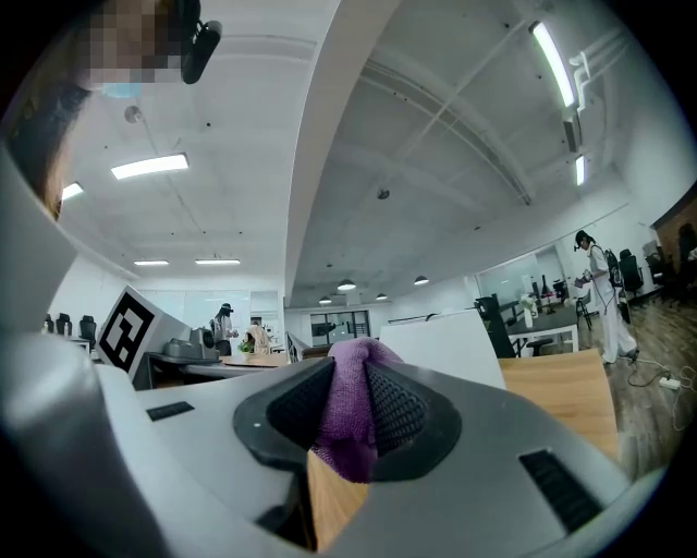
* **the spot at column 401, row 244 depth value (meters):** 5.596
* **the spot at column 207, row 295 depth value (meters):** 4.416
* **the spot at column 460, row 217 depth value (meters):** 4.203
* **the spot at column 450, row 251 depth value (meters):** 5.696
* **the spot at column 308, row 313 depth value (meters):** 6.985
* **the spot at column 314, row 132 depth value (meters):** 0.787
